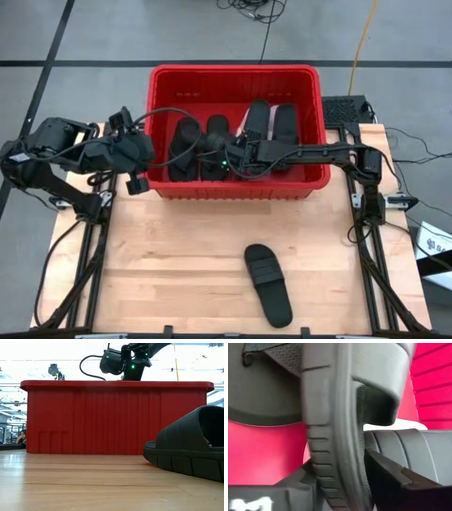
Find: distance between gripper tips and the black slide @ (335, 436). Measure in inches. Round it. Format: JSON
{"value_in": 2}
